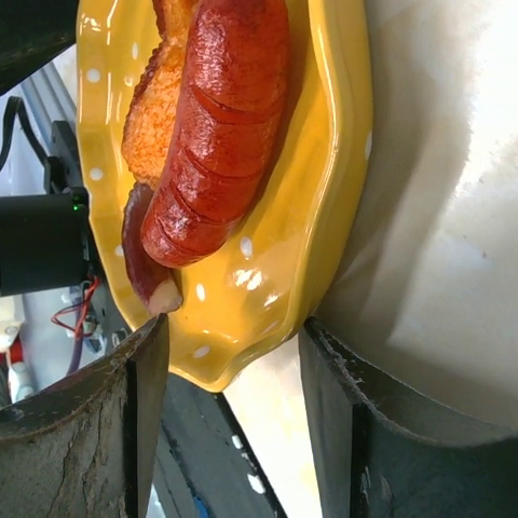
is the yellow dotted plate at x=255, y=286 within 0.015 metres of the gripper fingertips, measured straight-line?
No
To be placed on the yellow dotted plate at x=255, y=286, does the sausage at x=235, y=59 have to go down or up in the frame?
Down
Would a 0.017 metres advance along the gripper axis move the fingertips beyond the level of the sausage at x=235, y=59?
No
